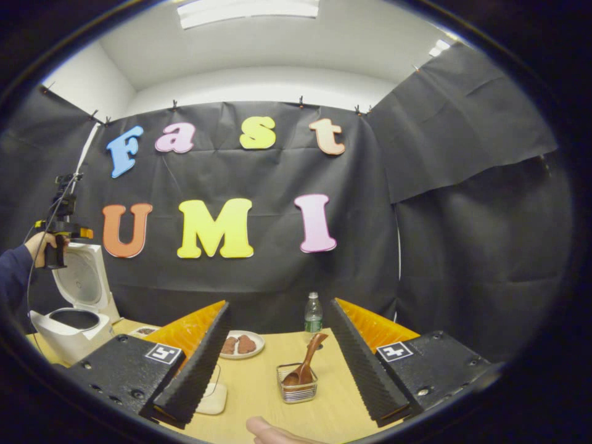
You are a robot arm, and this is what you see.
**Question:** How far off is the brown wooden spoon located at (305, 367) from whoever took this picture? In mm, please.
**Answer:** 322 millimeters.

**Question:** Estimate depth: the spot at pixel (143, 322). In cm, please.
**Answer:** 61.8 centimeters, roughly.

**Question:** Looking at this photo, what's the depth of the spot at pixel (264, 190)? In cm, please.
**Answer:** 93.9 centimeters or so.

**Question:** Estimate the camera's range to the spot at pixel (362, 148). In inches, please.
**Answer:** Somewhere near 42.4 inches.

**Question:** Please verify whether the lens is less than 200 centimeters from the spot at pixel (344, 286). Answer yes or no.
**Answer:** Yes.

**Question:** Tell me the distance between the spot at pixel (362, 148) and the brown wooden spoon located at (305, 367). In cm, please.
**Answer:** Estimated: 120.4 centimeters.

